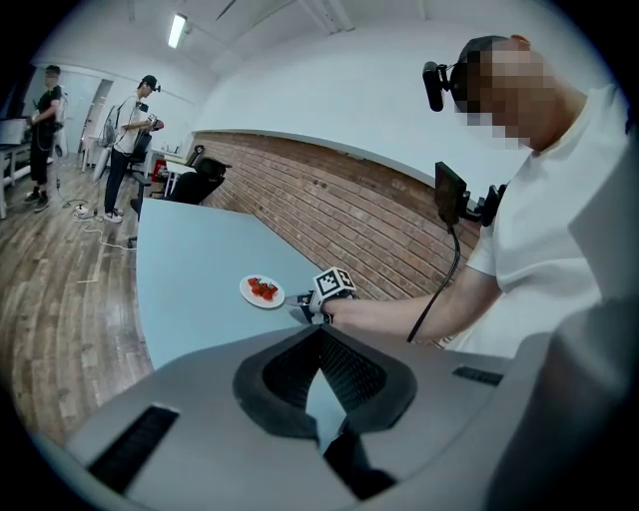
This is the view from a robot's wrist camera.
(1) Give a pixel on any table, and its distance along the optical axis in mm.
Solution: (191, 260), 406 millimeters
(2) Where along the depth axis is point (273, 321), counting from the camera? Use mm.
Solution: Somewhere near 391 millimeters.
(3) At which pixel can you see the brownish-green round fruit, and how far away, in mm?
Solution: There isn't a brownish-green round fruit in this view.
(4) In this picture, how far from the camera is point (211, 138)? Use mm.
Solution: Roughly 1767 millimeters from the viewpoint.
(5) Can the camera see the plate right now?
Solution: yes
